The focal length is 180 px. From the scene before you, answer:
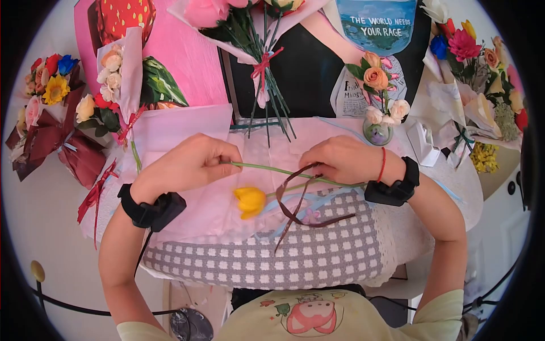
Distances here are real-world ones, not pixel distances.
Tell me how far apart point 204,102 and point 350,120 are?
0.34 m

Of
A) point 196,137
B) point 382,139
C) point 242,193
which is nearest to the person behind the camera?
point 196,137

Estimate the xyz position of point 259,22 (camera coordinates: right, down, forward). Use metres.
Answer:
(-0.014, -0.221, 0.201)

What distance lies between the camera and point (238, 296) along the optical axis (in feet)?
1.24

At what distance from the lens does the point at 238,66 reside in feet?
1.06

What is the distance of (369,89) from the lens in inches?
9.96

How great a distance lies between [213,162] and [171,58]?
25.6 centimetres

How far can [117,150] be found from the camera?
41.6cm

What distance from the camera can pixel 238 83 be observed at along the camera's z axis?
0.35 m

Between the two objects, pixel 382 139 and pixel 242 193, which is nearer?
pixel 242 193

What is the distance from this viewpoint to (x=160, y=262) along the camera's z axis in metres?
0.22

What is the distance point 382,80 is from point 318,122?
178 mm

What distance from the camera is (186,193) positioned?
279 mm

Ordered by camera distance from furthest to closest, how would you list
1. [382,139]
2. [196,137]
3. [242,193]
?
[382,139] → [242,193] → [196,137]

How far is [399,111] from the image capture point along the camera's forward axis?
244mm

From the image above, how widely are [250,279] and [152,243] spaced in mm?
189

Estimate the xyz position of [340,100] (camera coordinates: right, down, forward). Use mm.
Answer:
(165, -152, 359)

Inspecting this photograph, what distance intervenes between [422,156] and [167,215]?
1.710 ft

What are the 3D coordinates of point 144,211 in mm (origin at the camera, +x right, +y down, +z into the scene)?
(-144, 51, 160)

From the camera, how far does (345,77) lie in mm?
312

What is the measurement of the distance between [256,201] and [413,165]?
0.772 ft
